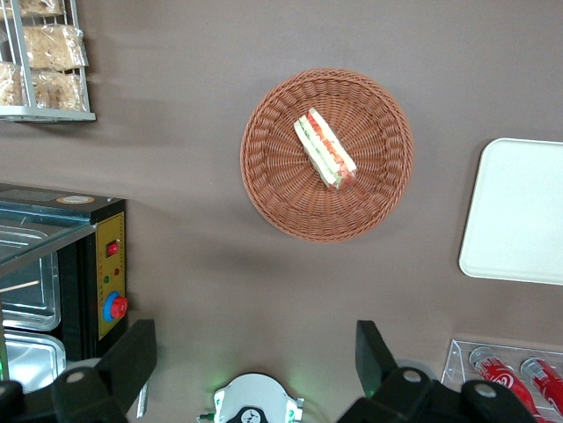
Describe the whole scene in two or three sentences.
A grey-brown surface is seen from above, with a wrapped sandwich on a round woven basket near the middle and a plain white tray to the right. A rack of bagged bread sits at the top left, above a black and yellow appliance with a red knob, and red cans lie in a clear container at the lower right. Dark gripper parts and a white piece of hardware show along the bottom edge.
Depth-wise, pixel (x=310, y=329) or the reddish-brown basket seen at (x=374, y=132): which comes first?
the reddish-brown basket seen at (x=374, y=132)
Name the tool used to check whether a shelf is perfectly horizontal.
A spirit level.
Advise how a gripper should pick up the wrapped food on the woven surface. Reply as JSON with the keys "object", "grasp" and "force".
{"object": "wrapped sandwich", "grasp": "close the fingers across its narrow width, near the middle", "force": "gentle, to avoid squashing it"}
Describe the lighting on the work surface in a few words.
Soft and fairly even, with faint shadows.
